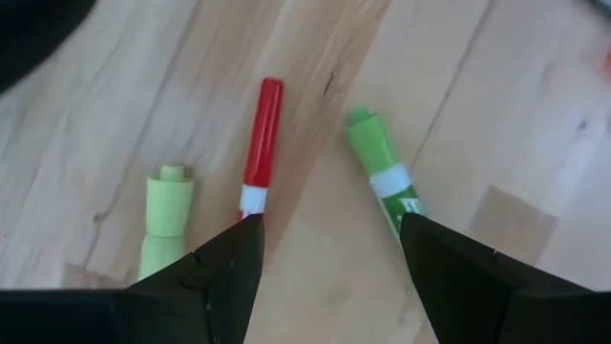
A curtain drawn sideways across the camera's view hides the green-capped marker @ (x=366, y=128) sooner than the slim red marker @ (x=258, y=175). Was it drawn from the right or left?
right
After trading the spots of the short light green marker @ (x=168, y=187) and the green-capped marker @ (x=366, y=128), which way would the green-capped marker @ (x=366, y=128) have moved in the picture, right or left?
left
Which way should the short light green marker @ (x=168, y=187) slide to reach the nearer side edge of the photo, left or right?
left
